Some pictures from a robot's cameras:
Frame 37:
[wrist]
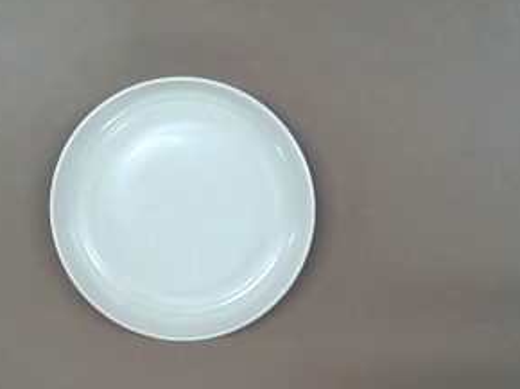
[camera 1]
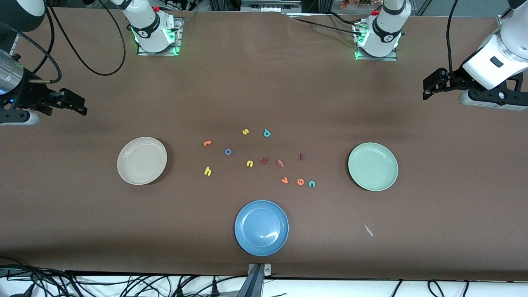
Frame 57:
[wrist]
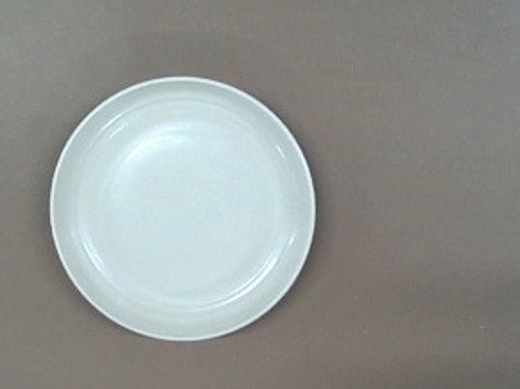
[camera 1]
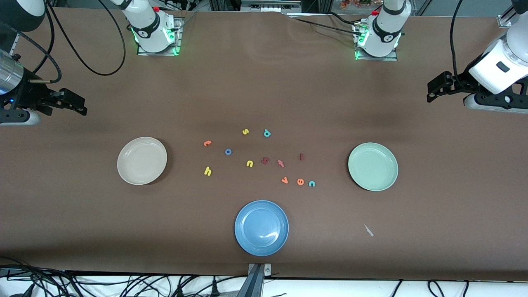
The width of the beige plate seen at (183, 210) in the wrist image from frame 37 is 20 centimetres.
